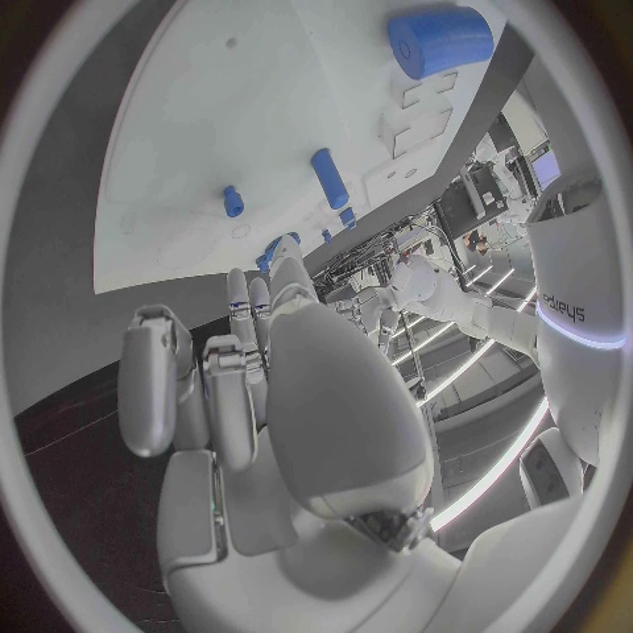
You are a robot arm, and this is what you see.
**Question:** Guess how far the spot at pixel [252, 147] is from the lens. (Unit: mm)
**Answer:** By my estimate, the spot at pixel [252, 147] is 92 mm from the camera.

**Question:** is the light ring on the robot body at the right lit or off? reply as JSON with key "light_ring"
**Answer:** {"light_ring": "lit"}

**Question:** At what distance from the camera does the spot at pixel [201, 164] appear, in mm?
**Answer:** The spot at pixel [201, 164] is at a depth of 81 mm.

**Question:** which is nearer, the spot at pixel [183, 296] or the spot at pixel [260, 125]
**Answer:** Of the two, the spot at pixel [183, 296] and the spot at pixel [260, 125], the one nearest the camera is the spot at pixel [260, 125].

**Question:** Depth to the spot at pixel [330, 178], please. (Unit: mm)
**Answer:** Along the camera's viewing axis, the spot at pixel [330, 178] is 120 mm out.

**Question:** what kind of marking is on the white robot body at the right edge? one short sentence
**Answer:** It has dark lettering that looks like a brand name, appearing upside down.

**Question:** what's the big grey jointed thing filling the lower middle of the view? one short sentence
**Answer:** It's a robotic hand with jointed fingers.

